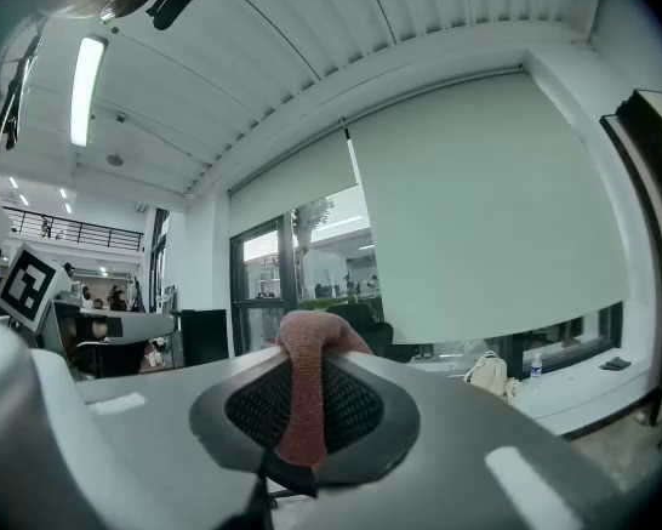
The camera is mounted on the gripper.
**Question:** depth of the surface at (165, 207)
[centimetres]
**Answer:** 229.0 cm.

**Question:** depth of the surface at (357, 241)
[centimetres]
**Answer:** 137.0 cm.

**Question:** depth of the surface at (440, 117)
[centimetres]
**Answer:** 102.4 cm.

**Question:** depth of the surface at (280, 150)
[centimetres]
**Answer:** 170.9 cm.

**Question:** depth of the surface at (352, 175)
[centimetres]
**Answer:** 136.8 cm.

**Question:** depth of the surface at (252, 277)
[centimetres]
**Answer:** 202.5 cm.

